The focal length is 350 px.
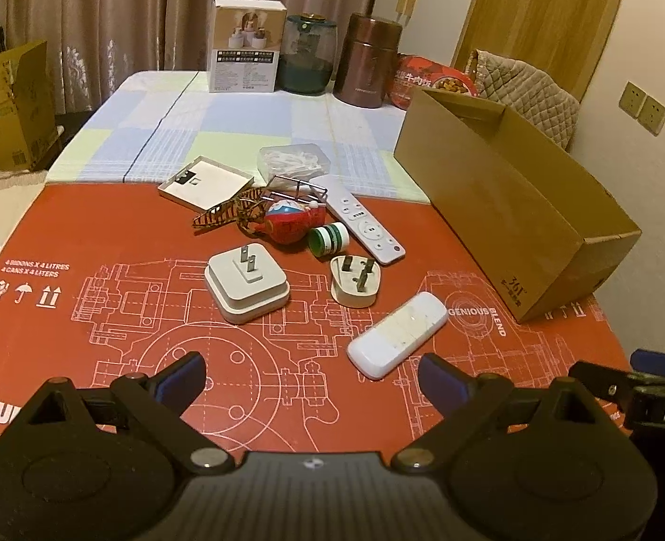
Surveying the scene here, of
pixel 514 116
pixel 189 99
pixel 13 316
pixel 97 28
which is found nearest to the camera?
pixel 13 316

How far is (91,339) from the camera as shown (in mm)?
244

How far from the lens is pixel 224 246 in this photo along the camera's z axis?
351mm

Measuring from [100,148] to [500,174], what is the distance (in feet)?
1.779

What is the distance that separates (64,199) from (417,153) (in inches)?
19.40

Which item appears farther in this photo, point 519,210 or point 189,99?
point 189,99

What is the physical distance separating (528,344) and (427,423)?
0.167 metres

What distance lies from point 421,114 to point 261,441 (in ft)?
1.487

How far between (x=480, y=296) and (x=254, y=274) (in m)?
0.253

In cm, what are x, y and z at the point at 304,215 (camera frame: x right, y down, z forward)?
(-2.8, -5.5, 35.1)

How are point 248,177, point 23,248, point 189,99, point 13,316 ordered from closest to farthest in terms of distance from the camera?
point 13,316 → point 23,248 → point 248,177 → point 189,99

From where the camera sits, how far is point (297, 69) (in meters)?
0.622

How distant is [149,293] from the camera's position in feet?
0.955

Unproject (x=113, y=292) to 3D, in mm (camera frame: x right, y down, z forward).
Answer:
(-202, 21, 281)

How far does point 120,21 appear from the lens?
106.1 centimetres

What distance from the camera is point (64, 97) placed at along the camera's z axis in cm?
123.0

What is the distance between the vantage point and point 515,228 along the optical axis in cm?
34.5

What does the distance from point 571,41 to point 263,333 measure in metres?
1.101

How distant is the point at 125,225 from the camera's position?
340mm

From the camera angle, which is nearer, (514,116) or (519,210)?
(519,210)

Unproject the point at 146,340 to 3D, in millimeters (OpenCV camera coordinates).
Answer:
(-153, 58, 259)

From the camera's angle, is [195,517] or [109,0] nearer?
[195,517]

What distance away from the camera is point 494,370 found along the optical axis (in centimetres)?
31.3
